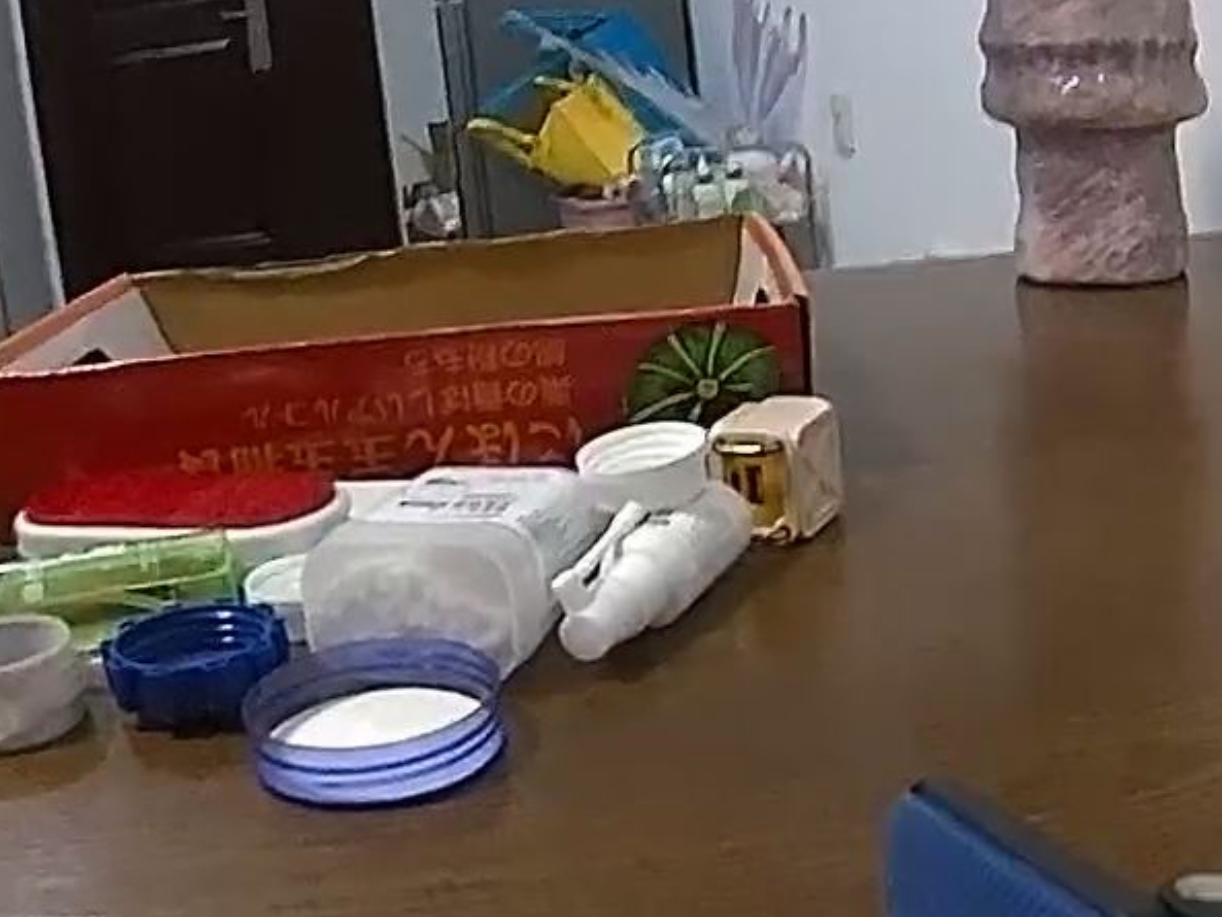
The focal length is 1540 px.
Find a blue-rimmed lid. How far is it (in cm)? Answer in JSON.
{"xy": [359, 722], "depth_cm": 40.4}
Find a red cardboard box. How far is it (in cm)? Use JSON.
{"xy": [415, 359], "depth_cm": 56.6}
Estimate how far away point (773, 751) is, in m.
0.369
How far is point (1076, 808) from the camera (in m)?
0.317
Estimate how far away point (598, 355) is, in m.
0.558
